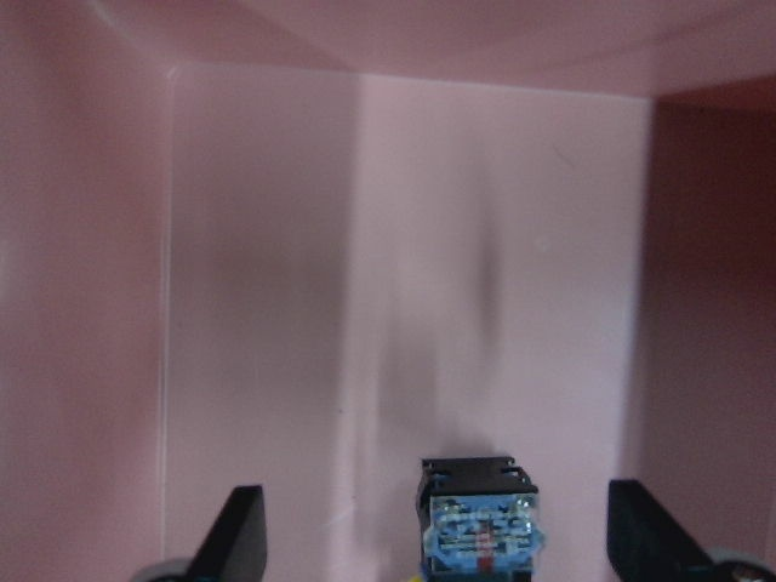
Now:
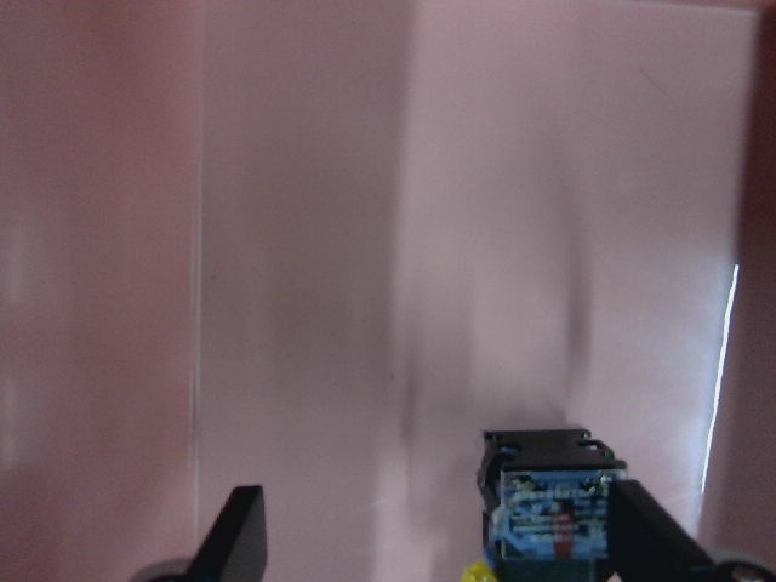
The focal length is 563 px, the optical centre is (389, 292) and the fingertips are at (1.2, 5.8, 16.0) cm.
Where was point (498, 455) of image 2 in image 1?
[431, 481]
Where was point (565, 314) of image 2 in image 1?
[493, 356]
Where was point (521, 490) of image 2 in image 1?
[448, 512]
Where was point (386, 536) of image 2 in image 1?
[336, 557]
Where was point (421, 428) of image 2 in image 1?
[367, 457]
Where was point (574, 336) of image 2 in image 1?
[501, 375]
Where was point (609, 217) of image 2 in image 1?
[530, 273]
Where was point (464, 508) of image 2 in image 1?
[405, 529]
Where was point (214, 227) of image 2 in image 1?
[180, 281]
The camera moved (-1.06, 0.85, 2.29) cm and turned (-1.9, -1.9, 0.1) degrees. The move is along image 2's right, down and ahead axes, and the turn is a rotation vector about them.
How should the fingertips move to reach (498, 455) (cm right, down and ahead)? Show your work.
Same point in image 1: (431, 481)
Lens distortion: small
Corrected for the turn = (431, 481) rotated by (1.9, 1.9, -0.1) degrees = (450, 461)
Shift in x = 450 - 498 = -48 px
Pixels from centre = 450 - 389 = 61 px
Depth = (focal length × move right - pixels from centre × move ahead) / shift = (563 × (-1.06) - 61 × 2.29) / (-48) = (-596.78 - 139.69) / (-48) = -736.47 / (-48) = 15.3 cm
Right of the camera = (x - centre x) × depth / focal length = (498 - 389) × 15.3 / 563 = 3.0 cm
Down from the camera = (y - centre y) × depth / focal length = (455 - 292) × 15.3 / 563 = 4.4 cm
Offset = (right, down, depth) - fingertips = (3.0, 4.4, 15.3) - (1.2, 5.8, 16.0) = (1.8, -1.4, -0.7) cm
Is that point where the fingertips would close? maybe
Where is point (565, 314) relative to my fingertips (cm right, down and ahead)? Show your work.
Same point in image 1: (493, 356)
Lens distortion: small
Corrected for the turn = (493, 356) rotated by (1.9, 1.9, -0.1) degrees = (512, 337)
Shift in x = 512 - 565 = -53 px
Pixels from centre = 512 - 389 = 123 px
Depth = (focal length × move right - pixels from centre × move ahead) / shift = (563 × (-1.06) - 123 × 2.29) / (-53) = (-596.78 - 281.67) / (-53) = -878.45 / (-53) = 16.6 cm
Right of the camera = (x - centre x) × depth / focal length = (565 - 389) × 16.6 / 563 = 5.2 cm
Down from the camera = (y - centre y) × depth / focal length = (314 - 292) × 16.6 / 563 = 0.6 cm
Offset = (right, down, depth) - fingertips = (5.2, 0.6, 16.6) - (1.2, 5.8, 16.0) = (4.0, -5.2, 0.6) cm
Is that point where the fingertips would close? no
